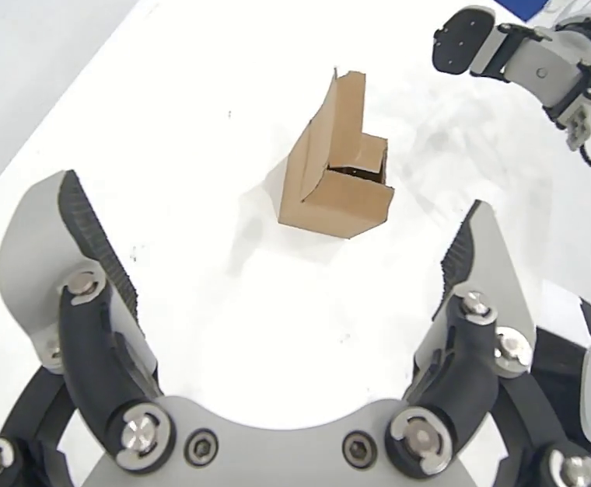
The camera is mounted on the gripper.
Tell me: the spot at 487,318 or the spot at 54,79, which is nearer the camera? The spot at 487,318
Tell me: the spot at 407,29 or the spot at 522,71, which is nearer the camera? The spot at 522,71
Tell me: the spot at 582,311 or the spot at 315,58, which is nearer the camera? The spot at 315,58
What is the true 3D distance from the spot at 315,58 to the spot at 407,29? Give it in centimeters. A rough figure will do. About 17 centimeters
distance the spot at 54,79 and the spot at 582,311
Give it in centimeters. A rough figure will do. About 156 centimeters
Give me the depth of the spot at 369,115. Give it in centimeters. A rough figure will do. About 45 centimeters
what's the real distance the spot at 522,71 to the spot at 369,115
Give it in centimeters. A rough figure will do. About 18 centimeters
